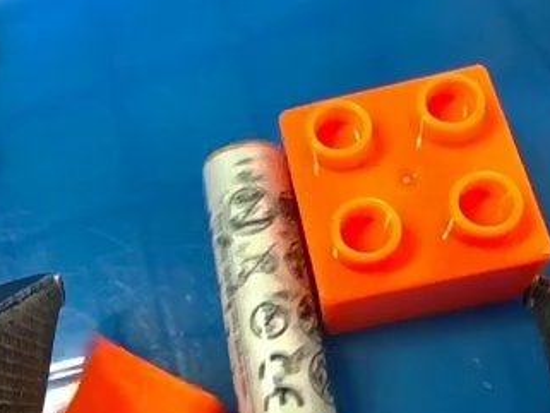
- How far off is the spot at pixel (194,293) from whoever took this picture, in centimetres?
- Roughly 12.3cm.
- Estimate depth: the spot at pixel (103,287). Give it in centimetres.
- Roughly 12.5cm.
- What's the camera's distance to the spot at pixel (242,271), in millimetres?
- Roughly 108mm.
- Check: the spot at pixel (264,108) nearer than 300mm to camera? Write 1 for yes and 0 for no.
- 1
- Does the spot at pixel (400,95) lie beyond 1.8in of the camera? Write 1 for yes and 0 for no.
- 1
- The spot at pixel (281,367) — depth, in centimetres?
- Roughly 10.1cm.
